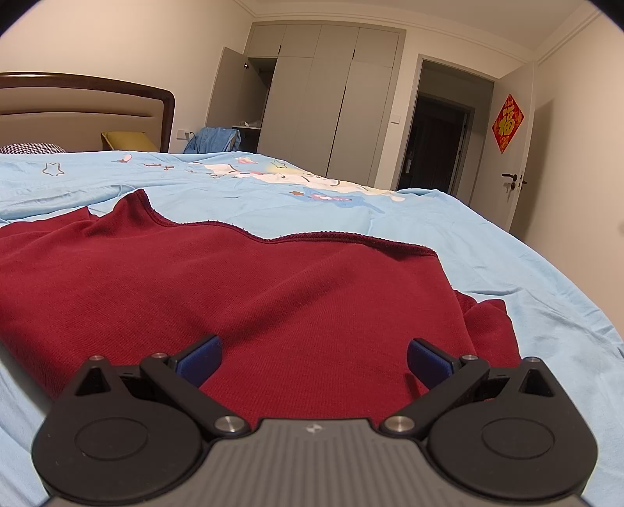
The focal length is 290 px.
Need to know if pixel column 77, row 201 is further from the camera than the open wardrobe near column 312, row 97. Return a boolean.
false
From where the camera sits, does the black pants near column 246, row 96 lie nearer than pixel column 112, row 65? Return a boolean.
not in view
